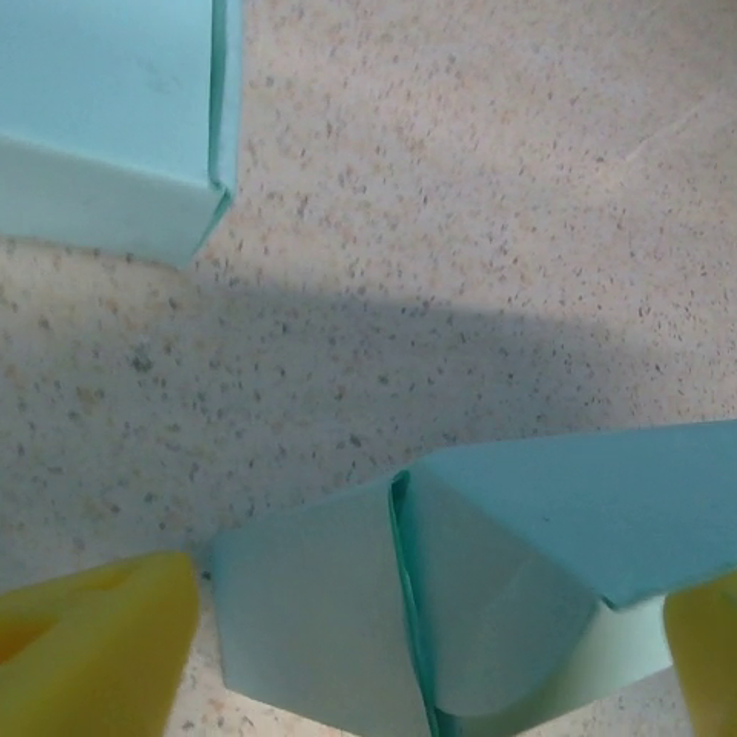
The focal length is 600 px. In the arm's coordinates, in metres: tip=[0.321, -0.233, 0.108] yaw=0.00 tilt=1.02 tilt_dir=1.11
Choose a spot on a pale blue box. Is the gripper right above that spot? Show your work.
Pale blue box: at (86, 114)
Spot straight below the gripper: (430, 587)
Error right in the image ≈ -0.063 m
Error up in the image ≈ 0.107 m
Image right, in the arm's axes = (cos(yaw), sin(yaw)) = (cos(0.00), sin(0.00)) = (1.000, 0.000)
Image up, in the arm's axes = (-sin(yaw), cos(yaw)) = (0.000, 1.000)
Move = error right · image right + error up · image up = -0.063 · (1.000, 0.000) + 0.107 · (0.000, 1.000) = (-0.063, 0.107) m
Goal = tip + move = (0.321, -0.233) + (-0.063, 0.107) = (0.258, -0.126) m
Distance to move = √((-0.063)² + 0.107²) = 0.124 m
Lined up (within 0.02 m)? 0.124 ≥ 0.02, so no
